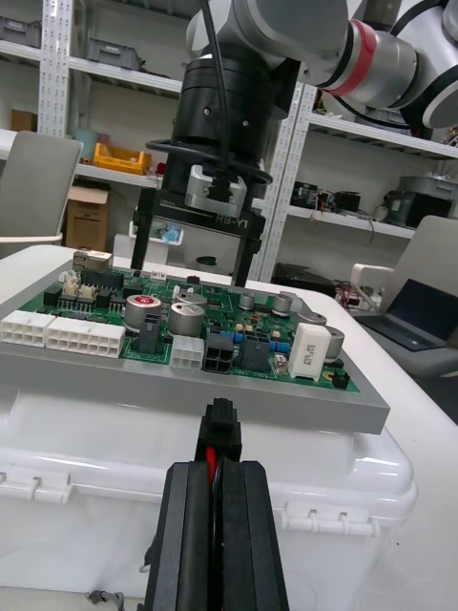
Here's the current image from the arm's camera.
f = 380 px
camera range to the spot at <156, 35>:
8 feet
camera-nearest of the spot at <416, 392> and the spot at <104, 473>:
the spot at <104, 473>
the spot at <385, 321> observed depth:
6 feet
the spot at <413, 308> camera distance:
5 feet
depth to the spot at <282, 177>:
8 feet
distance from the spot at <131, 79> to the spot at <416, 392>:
7 feet
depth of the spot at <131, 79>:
7 feet
